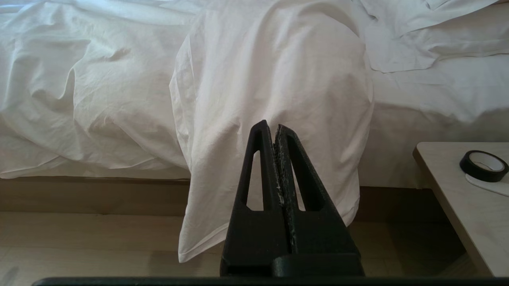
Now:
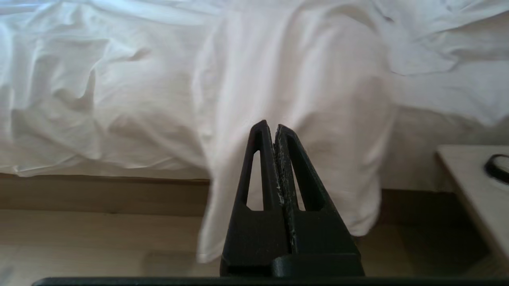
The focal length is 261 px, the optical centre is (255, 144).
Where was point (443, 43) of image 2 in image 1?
[423, 40]
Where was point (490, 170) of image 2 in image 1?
[464, 166]
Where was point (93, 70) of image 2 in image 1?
[72, 70]
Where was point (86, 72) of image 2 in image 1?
[66, 73]
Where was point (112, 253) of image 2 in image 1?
[101, 254]
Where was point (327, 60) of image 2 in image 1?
[301, 58]
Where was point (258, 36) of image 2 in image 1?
[234, 35]
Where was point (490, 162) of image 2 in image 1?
[466, 158]
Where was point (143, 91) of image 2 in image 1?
[122, 92]
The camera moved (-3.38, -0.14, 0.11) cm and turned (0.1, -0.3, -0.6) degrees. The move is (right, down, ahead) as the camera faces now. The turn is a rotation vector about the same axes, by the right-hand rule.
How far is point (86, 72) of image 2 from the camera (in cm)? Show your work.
In image 1: (66, 73)
Lens distortion: small
Without the rotation = (66, 73) rotated by (-0.1, 0.3, 0.6) degrees = (69, 72)
Shift in x = 69 - 86 = -17 px
Pixels from centre = 69 - 255 = -186 px
Depth = (focal length * move right - pixels from centre * move ahead) / shift = (261 * (-3.38) - (-186) * 0.11) / (-17) = (-882.18 - (-20.46)) / (-17) = -861.72 / (-17) = 50.7 cm
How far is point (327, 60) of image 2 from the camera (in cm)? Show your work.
In image 1: (301, 58)
Lens distortion: small
Without the rotation = (301, 58) rotated by (-0.1, 0.3, 0.6) degrees = (303, 59)
Shift in x = 303 - 327 = -24 px
Pixels from centre = 303 - 255 = 48 px
Depth = (focal length * move right - pixels from centre * move ahead) / shift = (261 * (-3.38) - 48 * 0.11) / (-24) = (-882.18 - 5.28) / (-24) = -887.46 / (-24) = 37.0 cm
